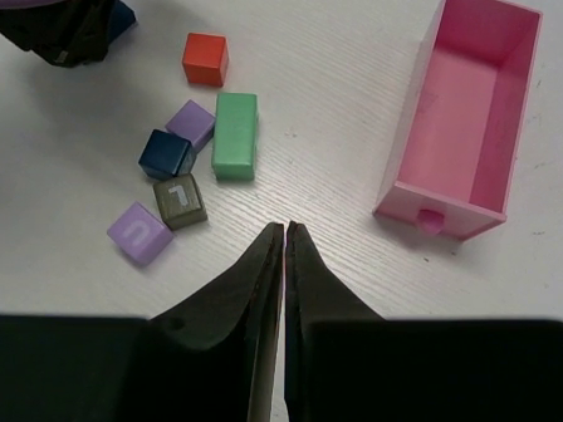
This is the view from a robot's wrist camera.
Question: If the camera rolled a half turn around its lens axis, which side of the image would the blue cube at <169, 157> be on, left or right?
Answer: Right.

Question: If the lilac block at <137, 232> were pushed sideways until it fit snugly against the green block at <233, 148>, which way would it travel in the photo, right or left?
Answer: Right.

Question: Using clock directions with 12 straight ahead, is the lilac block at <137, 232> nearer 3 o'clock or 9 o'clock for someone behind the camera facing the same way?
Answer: 9 o'clock.

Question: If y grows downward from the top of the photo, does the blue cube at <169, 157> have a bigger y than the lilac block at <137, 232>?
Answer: No.

